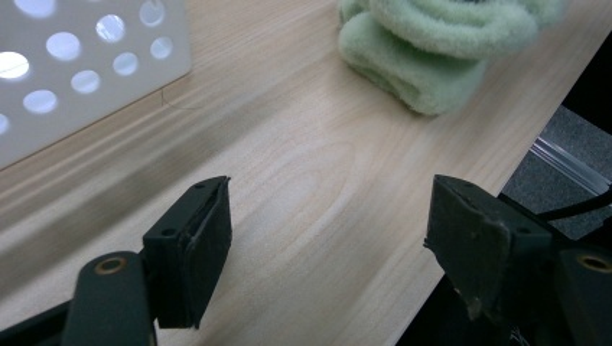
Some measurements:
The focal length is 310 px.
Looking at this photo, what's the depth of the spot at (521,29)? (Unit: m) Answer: 0.115 m
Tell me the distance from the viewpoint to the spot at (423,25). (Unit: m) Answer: 0.122 m
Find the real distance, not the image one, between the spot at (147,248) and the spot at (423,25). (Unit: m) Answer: 0.122 m
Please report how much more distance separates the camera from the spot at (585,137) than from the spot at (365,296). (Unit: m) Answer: 0.917 m
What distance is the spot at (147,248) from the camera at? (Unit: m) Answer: 0.062 m
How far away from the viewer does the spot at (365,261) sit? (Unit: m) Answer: 0.118 m
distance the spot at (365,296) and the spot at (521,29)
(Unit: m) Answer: 0.114 m
